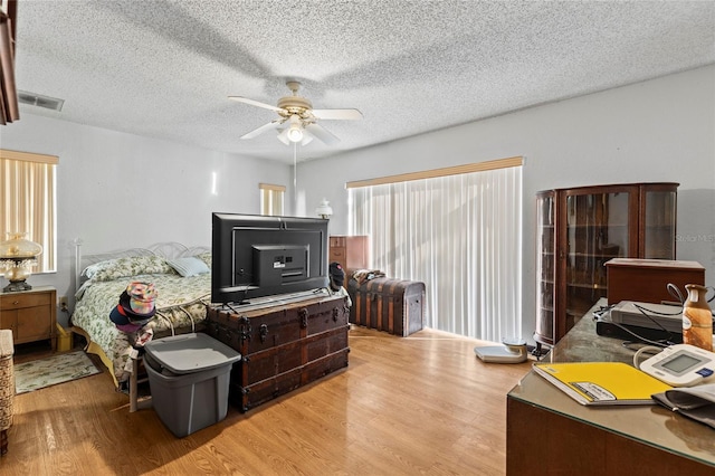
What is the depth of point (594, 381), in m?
0.908
